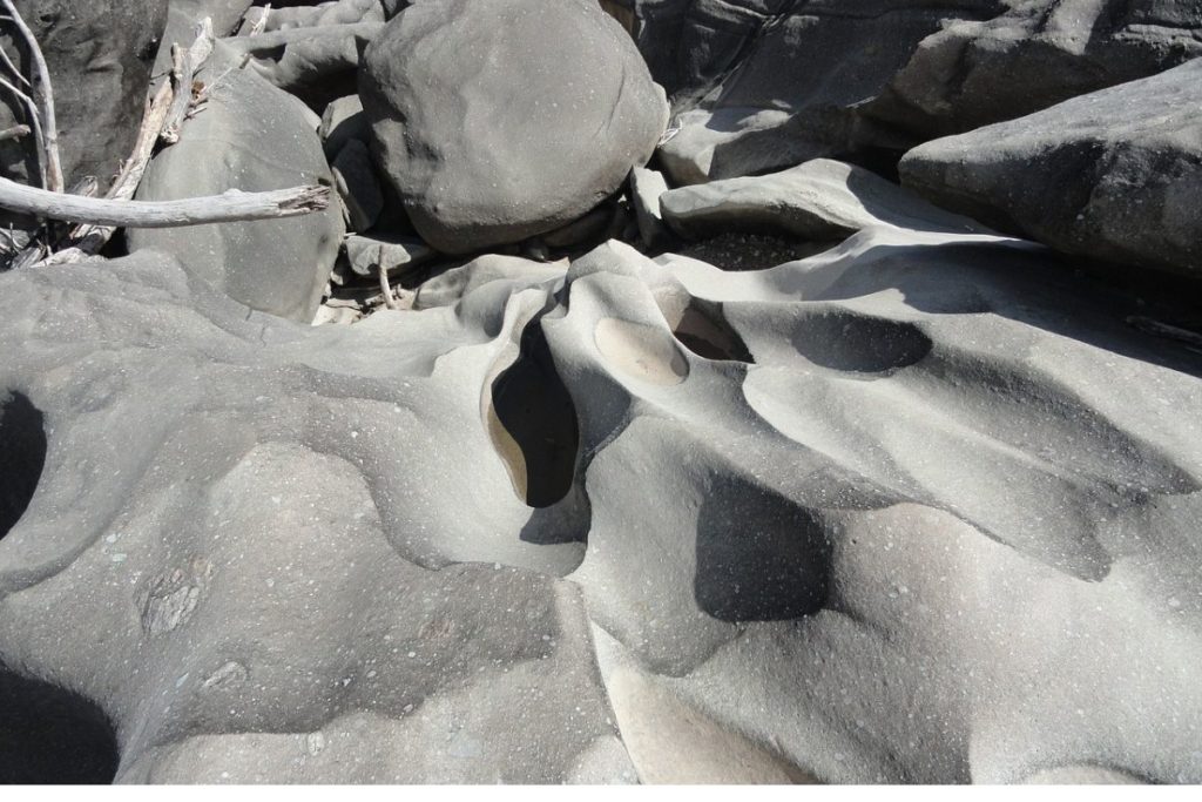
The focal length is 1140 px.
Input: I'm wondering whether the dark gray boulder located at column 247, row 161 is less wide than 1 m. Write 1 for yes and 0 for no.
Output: 1
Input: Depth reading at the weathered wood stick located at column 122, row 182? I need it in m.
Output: 2.83 m
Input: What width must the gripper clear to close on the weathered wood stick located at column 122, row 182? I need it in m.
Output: 0.06 m
